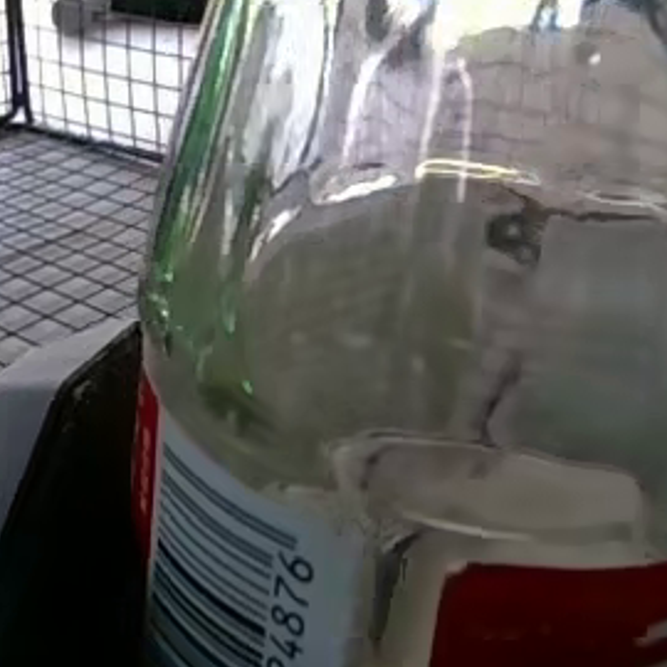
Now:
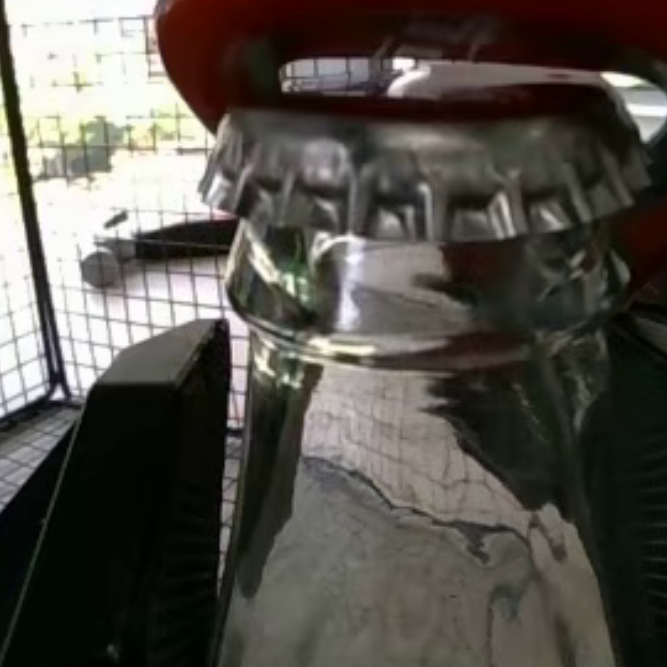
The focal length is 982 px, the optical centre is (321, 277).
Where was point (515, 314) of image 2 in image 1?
moved
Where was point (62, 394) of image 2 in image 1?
[25, 117]
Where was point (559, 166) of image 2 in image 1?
moved
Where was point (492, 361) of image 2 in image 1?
out of view
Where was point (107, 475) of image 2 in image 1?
on the gripper
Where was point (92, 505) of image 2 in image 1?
on the gripper
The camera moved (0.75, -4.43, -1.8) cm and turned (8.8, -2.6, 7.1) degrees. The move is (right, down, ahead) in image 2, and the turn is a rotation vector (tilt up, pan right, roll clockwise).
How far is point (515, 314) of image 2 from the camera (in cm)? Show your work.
Match in image 1: it moved, so can't triangulate
Depth ≈ 7.8 cm
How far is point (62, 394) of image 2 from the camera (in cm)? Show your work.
Match in image 1: (25, 117)
Lens distortion: small
Without the rotation = (25, 117) rotated by (-8.8, 2.6, -7.1) degrees = (68, 304)
Disparity in y = 304 - 394 = -90 px
Pixels from centre = 304 - 277 = 27 px
Depth = (focal length · move down - pixels from centre · move ahead) / disparity = (982 · (-4.43) - 27 · (-1.8)) / (-90) = (-4350.26 - (-48.6)) / (-90) = -4301.66 / (-90) = 47.8 cm
